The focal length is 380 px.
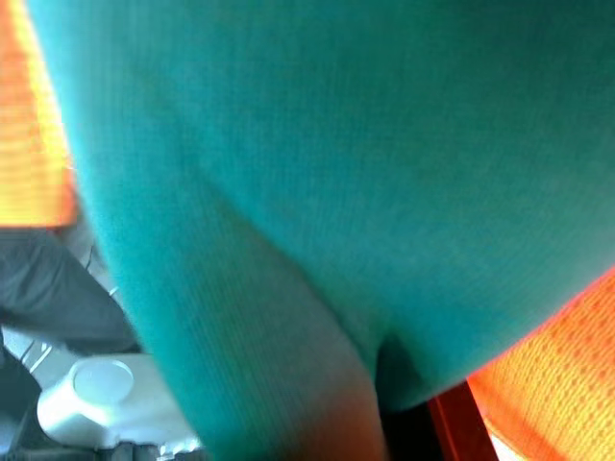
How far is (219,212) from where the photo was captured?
0.053 m

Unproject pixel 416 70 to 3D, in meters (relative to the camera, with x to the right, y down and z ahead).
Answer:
(0.016, -0.022, 0.052)

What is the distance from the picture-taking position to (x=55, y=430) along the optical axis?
32.8 cm

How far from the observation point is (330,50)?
0.164 ft

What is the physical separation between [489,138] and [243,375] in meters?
0.049

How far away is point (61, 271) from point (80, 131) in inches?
27.14

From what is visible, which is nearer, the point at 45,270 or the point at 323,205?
the point at 323,205

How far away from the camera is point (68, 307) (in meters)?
0.647

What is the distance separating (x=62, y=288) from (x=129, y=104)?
702mm

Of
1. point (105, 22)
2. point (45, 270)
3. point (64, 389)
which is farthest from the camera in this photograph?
point (45, 270)

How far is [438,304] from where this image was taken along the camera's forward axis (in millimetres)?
62

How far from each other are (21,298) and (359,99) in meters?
0.688

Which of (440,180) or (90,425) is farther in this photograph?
(90,425)

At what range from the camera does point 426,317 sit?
0.064 meters

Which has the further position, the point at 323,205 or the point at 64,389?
the point at 64,389

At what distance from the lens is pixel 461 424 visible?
65 mm

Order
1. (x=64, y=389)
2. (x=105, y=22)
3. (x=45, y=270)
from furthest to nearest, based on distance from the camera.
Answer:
(x=45, y=270) → (x=64, y=389) → (x=105, y=22)

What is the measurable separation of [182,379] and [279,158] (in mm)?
35

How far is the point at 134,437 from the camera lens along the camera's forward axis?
0.350 meters

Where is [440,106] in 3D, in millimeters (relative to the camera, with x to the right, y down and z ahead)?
(19, -18, 53)

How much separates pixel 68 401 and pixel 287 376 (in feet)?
1.201

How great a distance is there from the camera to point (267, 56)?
0.050 meters

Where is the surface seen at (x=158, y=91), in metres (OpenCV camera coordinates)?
(-0.019, -0.018, 0.050)
